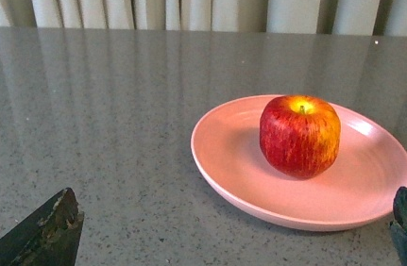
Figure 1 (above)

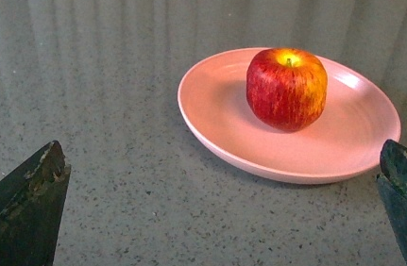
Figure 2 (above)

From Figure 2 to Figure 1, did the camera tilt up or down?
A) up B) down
A)
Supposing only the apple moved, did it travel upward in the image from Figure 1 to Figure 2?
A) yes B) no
A)
